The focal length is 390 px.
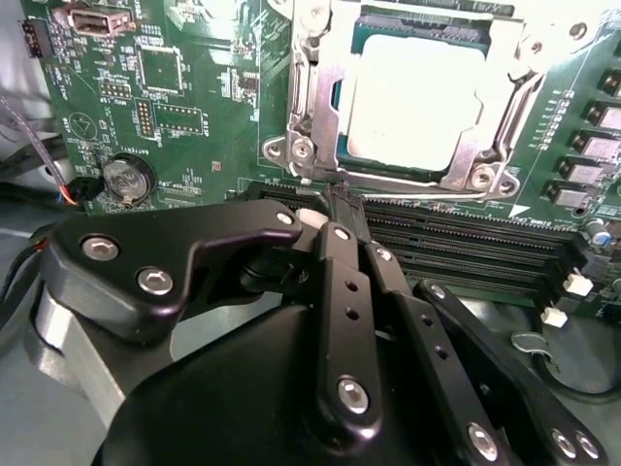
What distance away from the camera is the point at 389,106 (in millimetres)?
132

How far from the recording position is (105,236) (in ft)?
0.249

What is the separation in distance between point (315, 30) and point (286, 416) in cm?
11.3

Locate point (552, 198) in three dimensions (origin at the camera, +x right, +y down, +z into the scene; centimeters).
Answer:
(9.4, -1.3, 14.8)

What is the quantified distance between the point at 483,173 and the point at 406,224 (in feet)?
0.127

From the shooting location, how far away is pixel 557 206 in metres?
0.154

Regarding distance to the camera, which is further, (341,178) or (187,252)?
(341,178)

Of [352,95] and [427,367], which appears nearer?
[427,367]

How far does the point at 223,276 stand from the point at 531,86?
4.54 inches

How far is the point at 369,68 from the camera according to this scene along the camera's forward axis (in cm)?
12.6

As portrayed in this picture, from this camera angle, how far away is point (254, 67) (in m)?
0.140

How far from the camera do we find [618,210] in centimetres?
15.1

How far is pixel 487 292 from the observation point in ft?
0.610

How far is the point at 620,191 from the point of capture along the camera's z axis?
0.478 ft

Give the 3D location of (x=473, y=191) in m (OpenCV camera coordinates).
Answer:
(0.066, -0.016, 0.155)

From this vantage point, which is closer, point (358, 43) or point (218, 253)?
point (218, 253)

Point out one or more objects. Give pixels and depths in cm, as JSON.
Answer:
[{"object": "lowered cpu cover", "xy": [505, 116], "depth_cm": 13.1}]

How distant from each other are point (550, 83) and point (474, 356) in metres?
0.095
